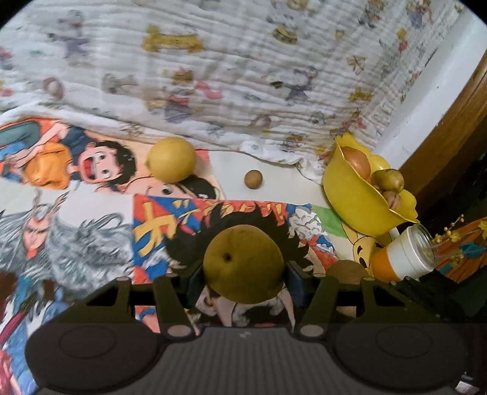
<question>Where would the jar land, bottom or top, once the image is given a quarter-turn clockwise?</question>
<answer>Bottom</answer>
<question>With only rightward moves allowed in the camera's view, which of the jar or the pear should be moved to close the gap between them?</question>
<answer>The pear</answer>
